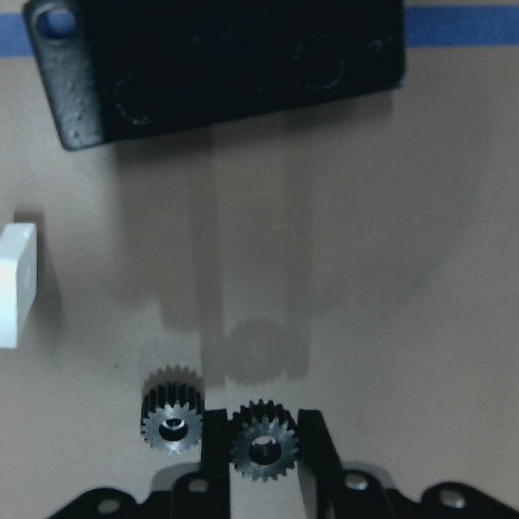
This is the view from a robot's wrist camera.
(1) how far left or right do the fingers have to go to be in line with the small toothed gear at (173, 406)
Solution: 2.8 centimetres left
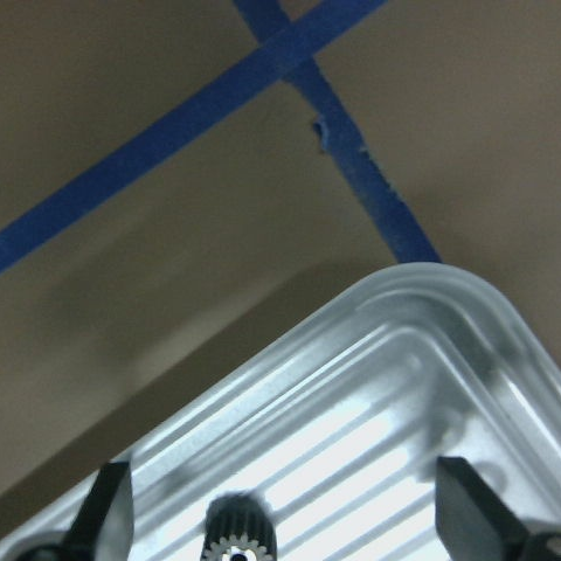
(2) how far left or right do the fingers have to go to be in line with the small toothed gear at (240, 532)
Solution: 1.2 centimetres left
